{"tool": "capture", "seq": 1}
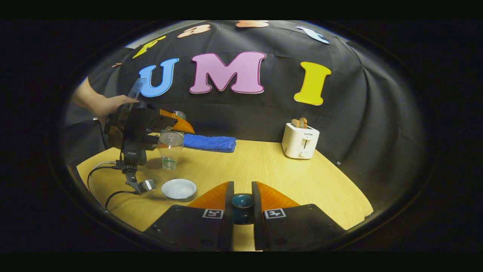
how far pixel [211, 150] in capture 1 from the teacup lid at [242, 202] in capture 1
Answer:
19.2 inches
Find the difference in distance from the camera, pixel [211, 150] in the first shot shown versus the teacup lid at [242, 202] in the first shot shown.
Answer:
18.2 inches
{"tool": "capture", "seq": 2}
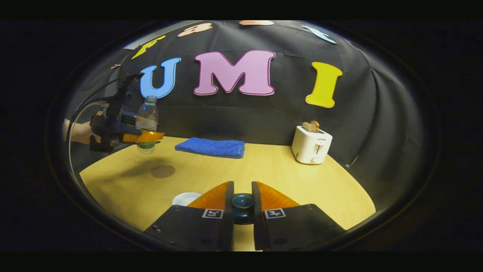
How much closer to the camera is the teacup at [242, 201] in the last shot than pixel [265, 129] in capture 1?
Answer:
22.3 inches
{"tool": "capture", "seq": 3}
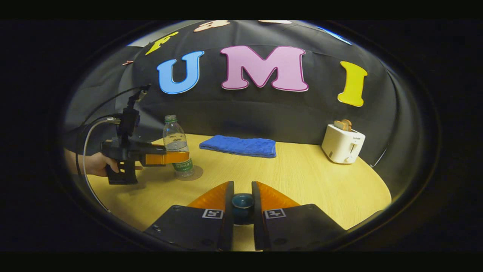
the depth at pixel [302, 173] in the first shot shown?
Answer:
15.4 inches
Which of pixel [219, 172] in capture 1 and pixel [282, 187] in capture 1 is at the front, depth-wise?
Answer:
pixel [282, 187] in capture 1
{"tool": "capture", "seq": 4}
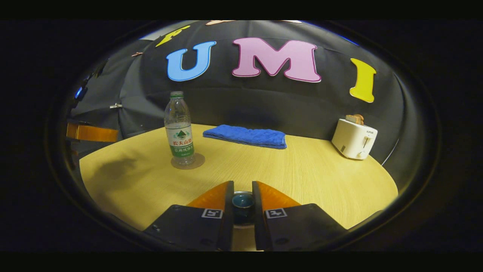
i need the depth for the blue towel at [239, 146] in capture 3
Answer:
21.6 inches
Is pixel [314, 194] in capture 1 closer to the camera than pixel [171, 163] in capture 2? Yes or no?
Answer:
yes
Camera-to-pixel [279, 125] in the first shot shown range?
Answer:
25.4 inches
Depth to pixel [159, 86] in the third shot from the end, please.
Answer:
20.8 inches
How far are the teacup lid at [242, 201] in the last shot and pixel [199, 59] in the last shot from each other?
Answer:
27.3 inches
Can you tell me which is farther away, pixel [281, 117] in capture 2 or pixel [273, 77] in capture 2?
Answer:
pixel [281, 117] in capture 2
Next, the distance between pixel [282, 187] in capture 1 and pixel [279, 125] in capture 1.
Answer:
16.6 inches
